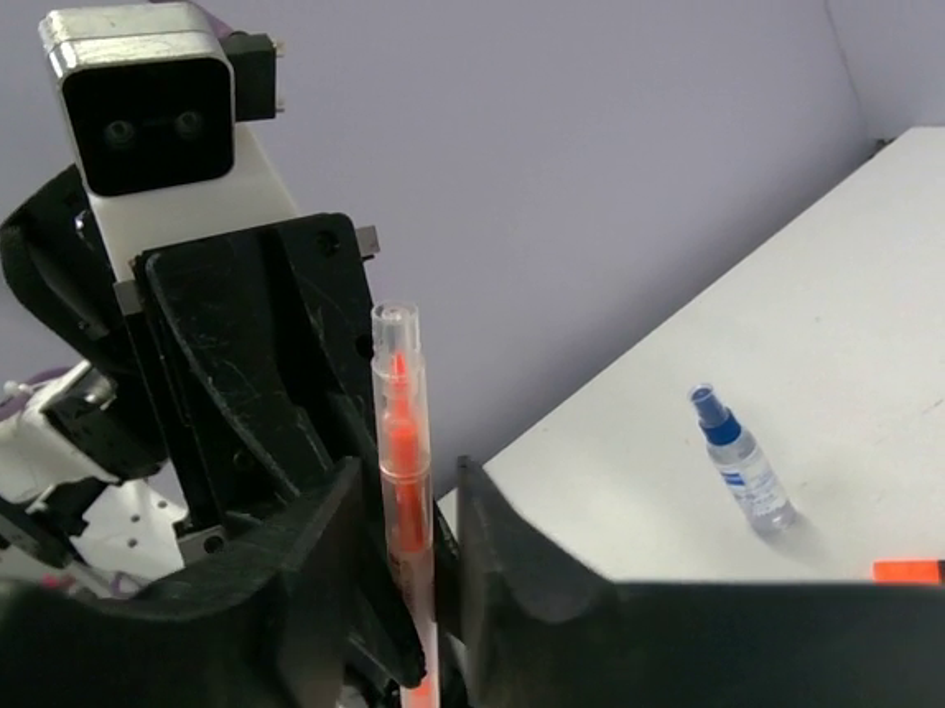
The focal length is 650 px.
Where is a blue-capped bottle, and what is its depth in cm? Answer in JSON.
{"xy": [735, 451], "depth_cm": 42.3}
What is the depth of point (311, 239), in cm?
18.1
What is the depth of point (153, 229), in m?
0.18
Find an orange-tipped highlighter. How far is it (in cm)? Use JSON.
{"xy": [397, 366], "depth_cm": 10.9}
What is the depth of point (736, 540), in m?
0.47
